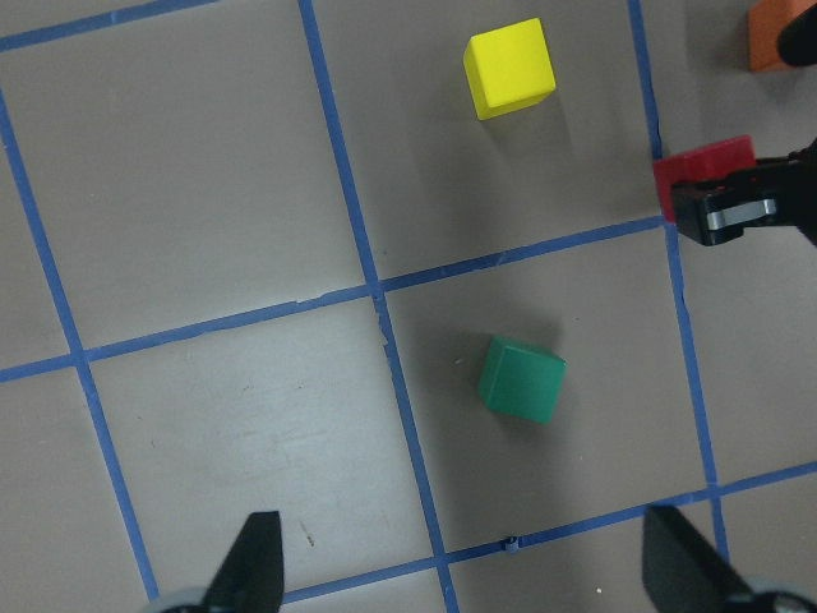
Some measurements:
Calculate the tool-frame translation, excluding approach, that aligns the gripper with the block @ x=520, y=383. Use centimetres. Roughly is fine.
To center the block @ x=520, y=383 on the tool axis, the gripper moves 7 cm to the right and 3 cm down.

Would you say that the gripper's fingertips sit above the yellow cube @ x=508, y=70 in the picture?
No.

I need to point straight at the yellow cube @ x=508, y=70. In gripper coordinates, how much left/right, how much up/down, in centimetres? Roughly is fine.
To line the gripper up with the yellow cube @ x=508, y=70 in its own frame, it should move 5 cm to the right and 19 cm up.

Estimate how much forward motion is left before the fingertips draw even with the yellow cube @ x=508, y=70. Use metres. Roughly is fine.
I'd say 0.27 m.

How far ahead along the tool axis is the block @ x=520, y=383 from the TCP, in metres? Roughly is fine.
About 0.27 m along the axis.

